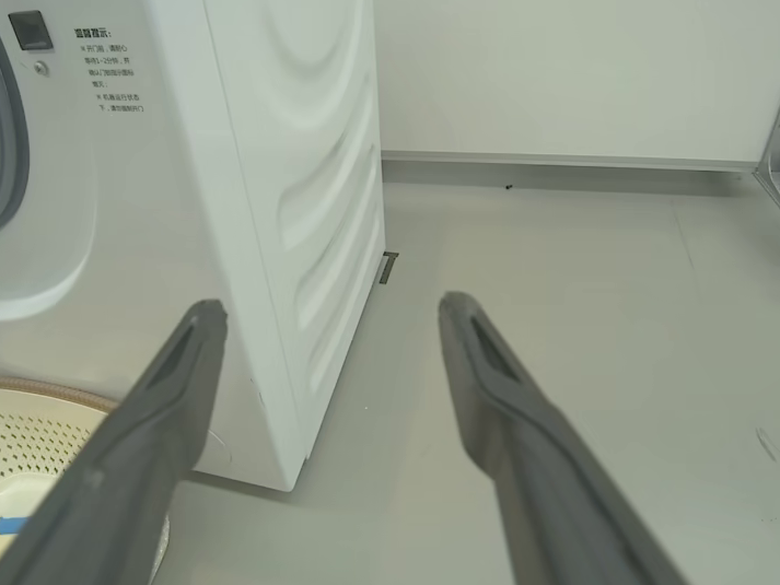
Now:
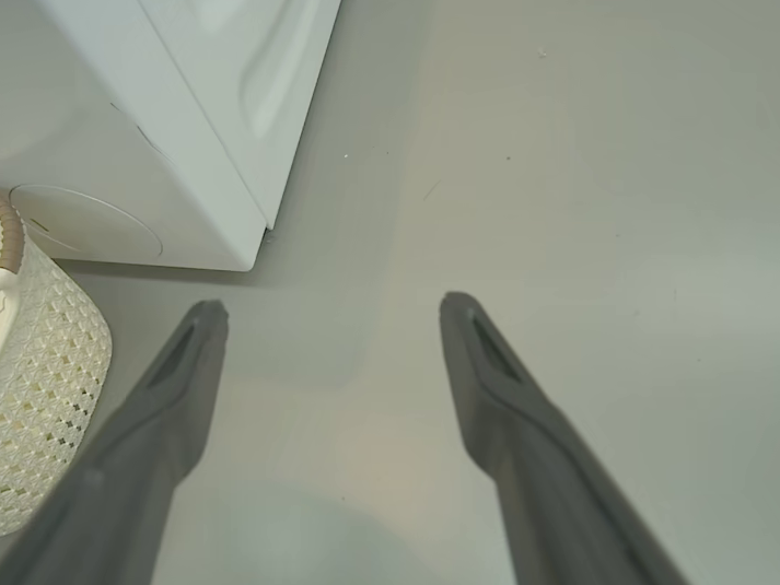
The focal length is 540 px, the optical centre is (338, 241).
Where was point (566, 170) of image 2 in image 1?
hidden
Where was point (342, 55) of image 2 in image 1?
[368, 327]
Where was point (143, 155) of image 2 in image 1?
[253, 405]
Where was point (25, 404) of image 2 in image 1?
hidden
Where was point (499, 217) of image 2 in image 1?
[476, 477]
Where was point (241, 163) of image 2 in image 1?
[301, 411]
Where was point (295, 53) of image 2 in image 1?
[341, 330]
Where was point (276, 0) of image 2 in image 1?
[337, 299]
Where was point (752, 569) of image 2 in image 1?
out of view
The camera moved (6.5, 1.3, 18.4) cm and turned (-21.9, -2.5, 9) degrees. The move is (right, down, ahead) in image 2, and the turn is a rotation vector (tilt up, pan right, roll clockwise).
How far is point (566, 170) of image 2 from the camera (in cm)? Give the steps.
In image 1: hidden, so can't triangulate
Depth by eye: about 42.8 cm
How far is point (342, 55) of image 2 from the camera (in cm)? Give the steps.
In image 1: (368, 327)
Lens distortion: small
With the camera's turn undone = (368, 327) rotated by (21.9, 2.5, -9) degrees = (389, 111)
Disparity in y = 111 - 55 = 56 px
Pixels from centre = 111 - 241 = -130 px
Depth = (focal length * move down - pixels from centre * move ahead) / disparity = (540 * 1.3 - (-130) * 18.4) / 56 = (702 - (-2392)) / 56 = 3094 / 56 = 55.2 cm
